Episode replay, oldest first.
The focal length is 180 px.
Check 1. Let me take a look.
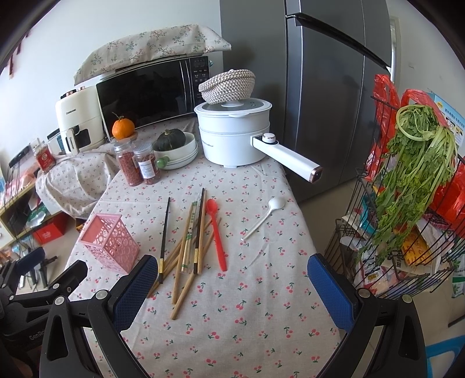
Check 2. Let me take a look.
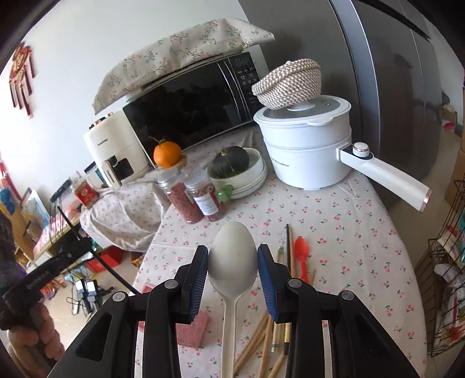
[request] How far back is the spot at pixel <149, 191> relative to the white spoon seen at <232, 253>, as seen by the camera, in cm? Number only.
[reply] 48.8
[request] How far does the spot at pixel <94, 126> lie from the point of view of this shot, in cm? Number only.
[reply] 47.5
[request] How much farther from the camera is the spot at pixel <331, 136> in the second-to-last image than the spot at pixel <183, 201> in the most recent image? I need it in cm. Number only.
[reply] 20.4
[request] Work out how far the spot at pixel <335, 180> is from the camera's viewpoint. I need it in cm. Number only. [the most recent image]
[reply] 36.0
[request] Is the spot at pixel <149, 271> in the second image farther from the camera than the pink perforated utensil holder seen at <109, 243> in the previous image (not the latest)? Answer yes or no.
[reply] Yes
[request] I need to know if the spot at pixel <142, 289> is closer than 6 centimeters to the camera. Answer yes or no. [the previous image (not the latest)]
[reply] No
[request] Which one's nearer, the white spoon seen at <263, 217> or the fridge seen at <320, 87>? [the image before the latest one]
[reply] white spoon
